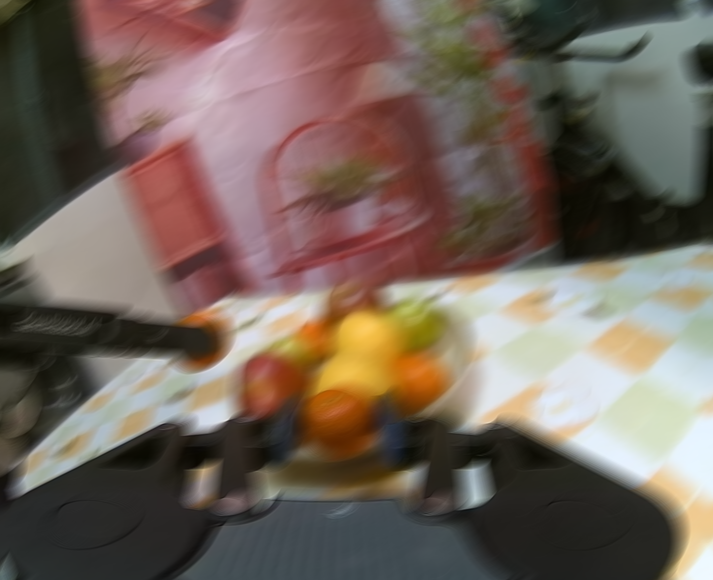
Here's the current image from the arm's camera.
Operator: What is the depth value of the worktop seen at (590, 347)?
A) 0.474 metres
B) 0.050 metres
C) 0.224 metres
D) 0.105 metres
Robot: C) 0.224 metres
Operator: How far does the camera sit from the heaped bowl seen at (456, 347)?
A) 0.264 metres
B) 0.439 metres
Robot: A) 0.264 metres
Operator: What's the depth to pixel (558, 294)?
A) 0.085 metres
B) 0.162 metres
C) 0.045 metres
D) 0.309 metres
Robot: D) 0.309 metres
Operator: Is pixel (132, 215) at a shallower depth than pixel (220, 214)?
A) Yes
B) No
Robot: B) No
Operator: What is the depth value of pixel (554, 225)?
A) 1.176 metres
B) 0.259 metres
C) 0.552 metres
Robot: A) 1.176 metres
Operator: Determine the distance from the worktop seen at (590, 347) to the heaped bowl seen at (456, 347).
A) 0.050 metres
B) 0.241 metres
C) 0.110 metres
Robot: C) 0.110 metres
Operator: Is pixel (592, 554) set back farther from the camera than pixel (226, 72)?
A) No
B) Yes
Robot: A) No
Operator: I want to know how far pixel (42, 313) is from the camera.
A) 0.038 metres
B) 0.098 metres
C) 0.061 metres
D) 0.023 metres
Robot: B) 0.098 metres
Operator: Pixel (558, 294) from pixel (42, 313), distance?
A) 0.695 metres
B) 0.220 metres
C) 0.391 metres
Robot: C) 0.391 metres
